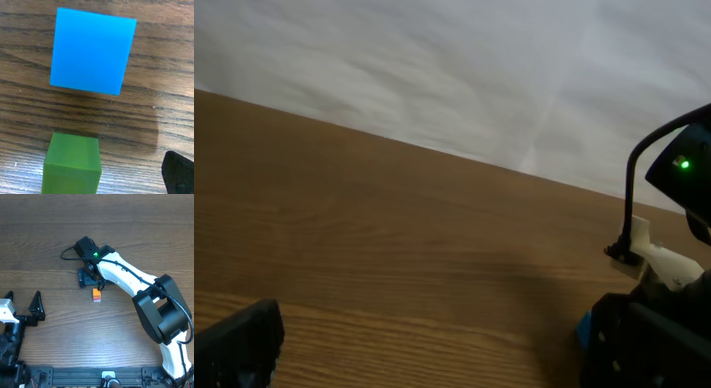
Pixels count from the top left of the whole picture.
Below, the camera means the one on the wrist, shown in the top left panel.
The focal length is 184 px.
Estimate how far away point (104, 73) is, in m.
0.066
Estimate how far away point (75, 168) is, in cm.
7.9
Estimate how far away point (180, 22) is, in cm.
8.3
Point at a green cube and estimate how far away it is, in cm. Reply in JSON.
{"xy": [72, 165], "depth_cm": 8.0}
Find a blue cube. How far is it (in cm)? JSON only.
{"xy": [93, 50], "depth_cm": 6.4}
